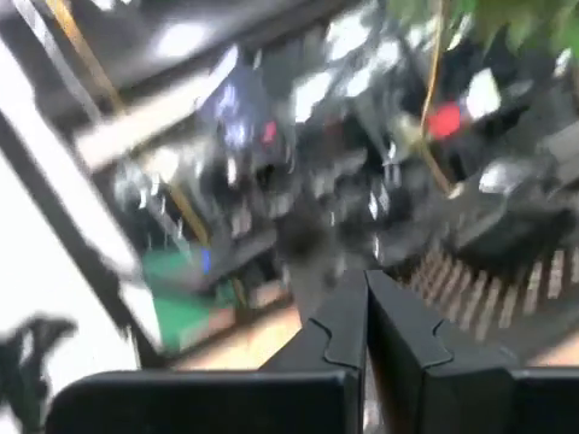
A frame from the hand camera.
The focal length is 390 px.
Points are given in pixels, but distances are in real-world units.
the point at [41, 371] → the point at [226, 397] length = 930 millimeters.
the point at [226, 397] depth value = 36 millimeters.
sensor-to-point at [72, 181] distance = 888 millimeters.
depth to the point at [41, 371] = 793 millimeters.
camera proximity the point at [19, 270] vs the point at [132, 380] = The point at [132, 380].
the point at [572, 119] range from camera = 3644 millimeters.
